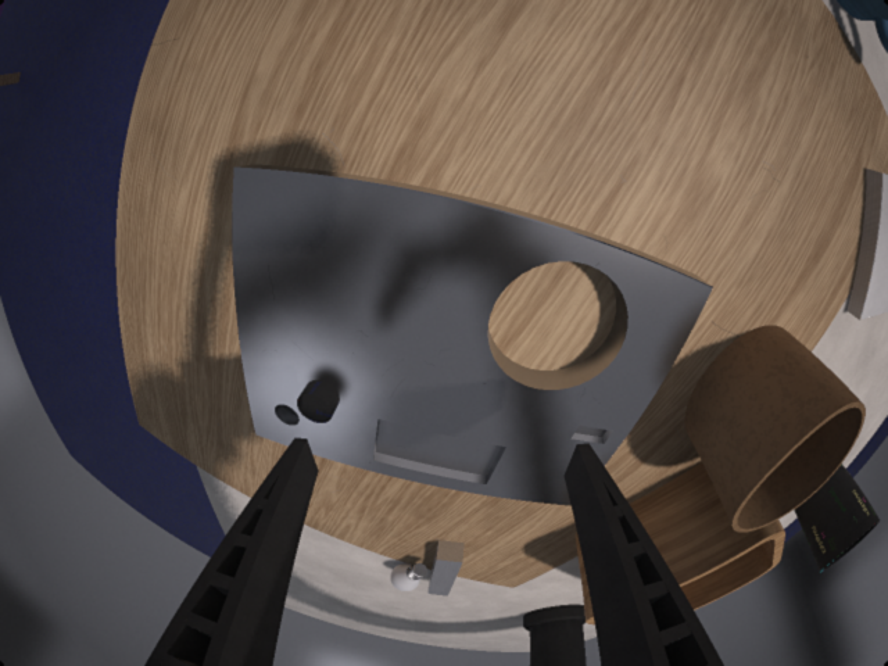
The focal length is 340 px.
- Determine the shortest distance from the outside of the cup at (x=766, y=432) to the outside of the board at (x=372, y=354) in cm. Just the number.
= 3.5
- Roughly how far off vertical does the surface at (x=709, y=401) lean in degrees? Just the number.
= 0
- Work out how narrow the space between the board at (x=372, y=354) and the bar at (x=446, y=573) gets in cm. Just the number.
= 9.2
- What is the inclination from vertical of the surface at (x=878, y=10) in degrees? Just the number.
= 3
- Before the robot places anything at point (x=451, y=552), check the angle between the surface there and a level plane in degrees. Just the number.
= 89
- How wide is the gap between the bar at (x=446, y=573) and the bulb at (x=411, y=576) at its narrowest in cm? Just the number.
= 0.4
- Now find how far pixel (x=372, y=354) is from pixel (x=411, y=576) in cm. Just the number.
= 22.5
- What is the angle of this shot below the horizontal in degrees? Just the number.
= 60
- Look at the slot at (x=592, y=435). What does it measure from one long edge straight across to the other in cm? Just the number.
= 0.9
